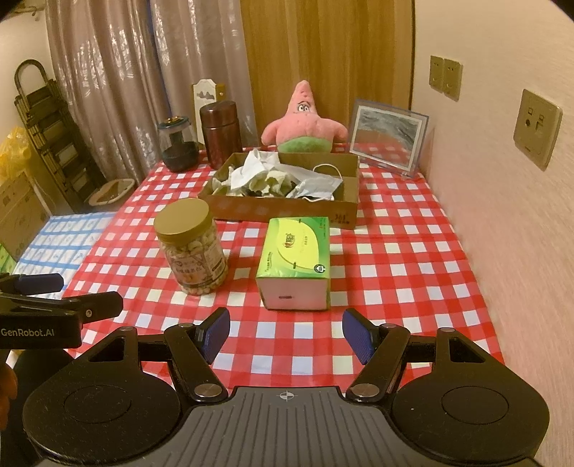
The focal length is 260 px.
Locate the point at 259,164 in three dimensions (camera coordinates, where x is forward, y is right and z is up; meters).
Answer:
(0.592, -0.062, 0.193)

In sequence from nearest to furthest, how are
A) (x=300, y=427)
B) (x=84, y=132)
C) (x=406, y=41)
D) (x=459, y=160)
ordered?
(x=300, y=427) < (x=459, y=160) < (x=406, y=41) < (x=84, y=132)

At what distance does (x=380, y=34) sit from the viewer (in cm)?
55.9

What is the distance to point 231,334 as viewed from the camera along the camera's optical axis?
382 millimetres

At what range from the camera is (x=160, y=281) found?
0.47 meters

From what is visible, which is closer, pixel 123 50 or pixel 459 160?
pixel 459 160

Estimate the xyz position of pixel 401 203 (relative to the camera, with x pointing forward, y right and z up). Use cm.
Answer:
(57.5, 26.5, 10.4)

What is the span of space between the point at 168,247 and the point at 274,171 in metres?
0.30

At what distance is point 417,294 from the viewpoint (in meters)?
0.40

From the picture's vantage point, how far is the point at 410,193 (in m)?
0.60

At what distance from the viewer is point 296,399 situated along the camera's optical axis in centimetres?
5.4

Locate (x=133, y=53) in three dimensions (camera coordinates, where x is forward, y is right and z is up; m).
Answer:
(1.233, -1.037, 1.322)

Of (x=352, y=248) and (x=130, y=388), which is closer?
(x=130, y=388)

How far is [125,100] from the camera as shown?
4.858 ft

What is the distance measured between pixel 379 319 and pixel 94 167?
102.82 inches

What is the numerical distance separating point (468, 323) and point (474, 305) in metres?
0.04

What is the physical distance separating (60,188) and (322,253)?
227.4 cm

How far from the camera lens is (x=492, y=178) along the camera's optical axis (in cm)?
34.8

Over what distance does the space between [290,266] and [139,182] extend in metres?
2.12

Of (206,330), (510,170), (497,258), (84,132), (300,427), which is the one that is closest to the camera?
(300,427)

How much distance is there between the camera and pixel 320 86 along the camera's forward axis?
709 millimetres

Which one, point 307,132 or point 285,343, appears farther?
point 307,132

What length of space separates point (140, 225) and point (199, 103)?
3.401 feet
